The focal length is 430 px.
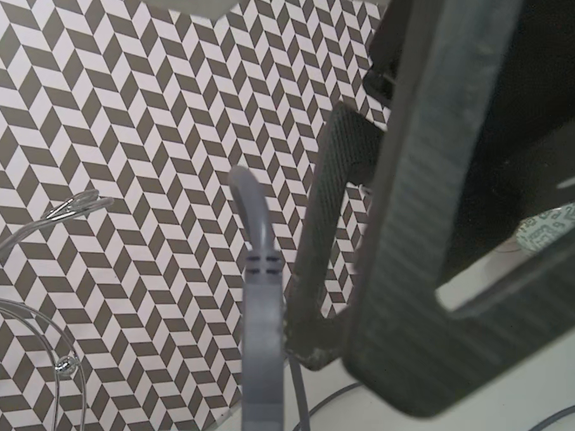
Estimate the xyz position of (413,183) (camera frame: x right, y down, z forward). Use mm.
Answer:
(17, -4, 67)

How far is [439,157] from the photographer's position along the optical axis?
0.067 meters

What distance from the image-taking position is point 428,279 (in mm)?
67

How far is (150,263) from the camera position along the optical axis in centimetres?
48.6

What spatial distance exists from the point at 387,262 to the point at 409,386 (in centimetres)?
1.8

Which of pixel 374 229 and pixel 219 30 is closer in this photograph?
pixel 374 229

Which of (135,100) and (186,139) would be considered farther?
(186,139)

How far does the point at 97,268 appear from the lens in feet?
1.466

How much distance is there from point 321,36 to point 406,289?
62.7cm

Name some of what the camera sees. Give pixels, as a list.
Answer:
- grey cable plug (263, 339)

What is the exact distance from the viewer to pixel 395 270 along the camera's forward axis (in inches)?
2.62

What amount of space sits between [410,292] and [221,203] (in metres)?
0.492

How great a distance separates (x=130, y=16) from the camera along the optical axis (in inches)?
18.60

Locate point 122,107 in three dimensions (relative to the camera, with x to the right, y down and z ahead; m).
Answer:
(-0.186, -0.113, 0.466)

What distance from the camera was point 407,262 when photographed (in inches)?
2.63

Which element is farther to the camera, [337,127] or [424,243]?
[337,127]

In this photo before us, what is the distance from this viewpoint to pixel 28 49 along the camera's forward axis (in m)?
0.405
